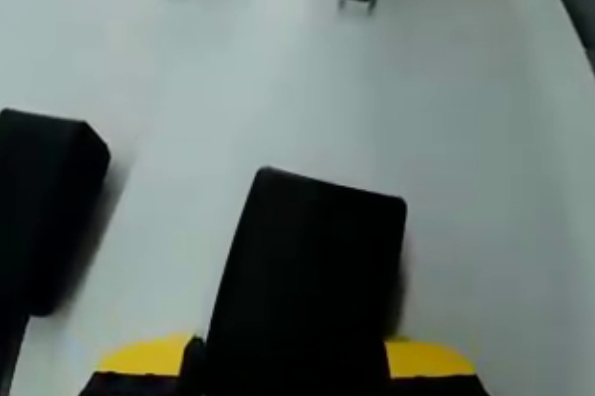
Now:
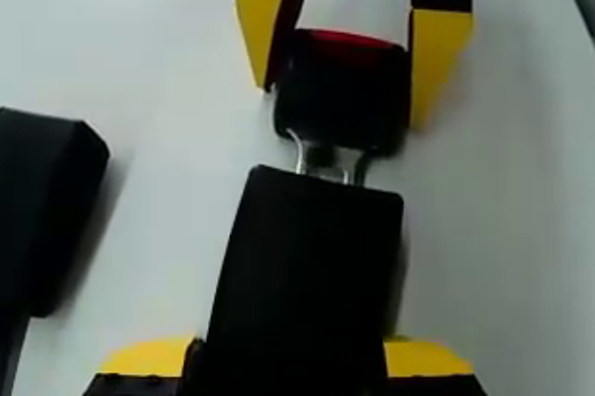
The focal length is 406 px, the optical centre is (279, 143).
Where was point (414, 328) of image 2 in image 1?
[416, 329]
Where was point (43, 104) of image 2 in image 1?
[45, 106]
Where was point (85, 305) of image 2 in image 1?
[85, 304]
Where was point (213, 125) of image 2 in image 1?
[213, 128]
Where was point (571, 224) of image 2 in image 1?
[566, 223]
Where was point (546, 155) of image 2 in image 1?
[539, 156]
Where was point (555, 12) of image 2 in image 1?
[547, 19]
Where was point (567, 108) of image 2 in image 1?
[559, 111]
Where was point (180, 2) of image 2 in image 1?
[181, 12]
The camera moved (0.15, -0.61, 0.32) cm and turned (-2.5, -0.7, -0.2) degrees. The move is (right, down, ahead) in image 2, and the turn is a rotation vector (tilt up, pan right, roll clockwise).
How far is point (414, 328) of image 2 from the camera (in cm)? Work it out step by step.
Same point in image 1: (416, 329)
Lens distortion: too large to triangulate
Depth by eye: about 12.3 cm
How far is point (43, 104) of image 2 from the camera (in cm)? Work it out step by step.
Same point in image 1: (45, 106)
Lens distortion: too large to triangulate
Depth by eye: about 17.3 cm
